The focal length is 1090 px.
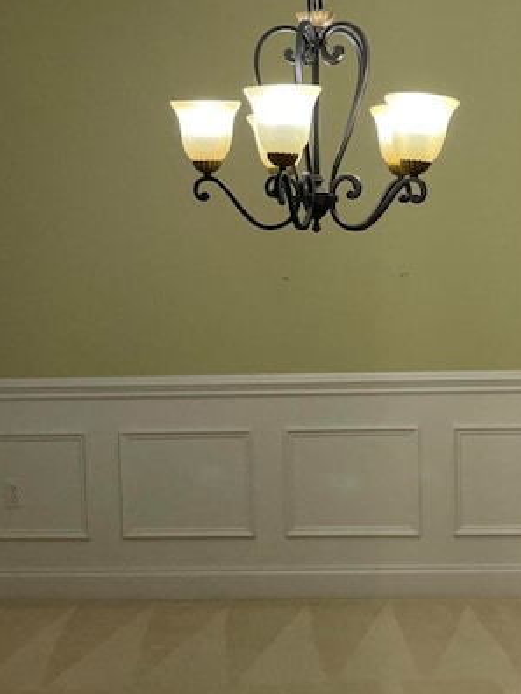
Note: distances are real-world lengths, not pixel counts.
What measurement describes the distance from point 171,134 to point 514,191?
1414 mm

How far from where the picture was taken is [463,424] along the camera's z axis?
4475mm

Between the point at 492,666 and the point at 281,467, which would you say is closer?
the point at 492,666

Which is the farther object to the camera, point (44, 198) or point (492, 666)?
point (44, 198)

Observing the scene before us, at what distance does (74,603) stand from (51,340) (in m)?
1.10

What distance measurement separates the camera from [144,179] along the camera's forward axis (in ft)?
14.7

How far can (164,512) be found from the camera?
463 centimetres

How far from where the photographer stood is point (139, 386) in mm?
4573

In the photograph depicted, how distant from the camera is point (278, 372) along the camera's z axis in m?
4.53

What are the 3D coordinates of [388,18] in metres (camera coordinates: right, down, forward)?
(0.52, -1.32, 4.34)

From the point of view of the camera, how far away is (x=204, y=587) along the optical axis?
15.2 feet

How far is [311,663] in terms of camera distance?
12.8 feet

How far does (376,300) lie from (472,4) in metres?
1.25

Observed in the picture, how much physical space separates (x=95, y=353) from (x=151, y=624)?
1.12m

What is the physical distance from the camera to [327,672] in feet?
12.5

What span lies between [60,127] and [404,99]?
2.42m

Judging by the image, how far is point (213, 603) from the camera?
457 centimetres

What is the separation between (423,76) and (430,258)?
0.74 m

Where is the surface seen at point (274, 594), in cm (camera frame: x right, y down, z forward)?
(6, 103, 460)

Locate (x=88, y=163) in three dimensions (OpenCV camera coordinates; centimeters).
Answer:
(-70, -75, 450)
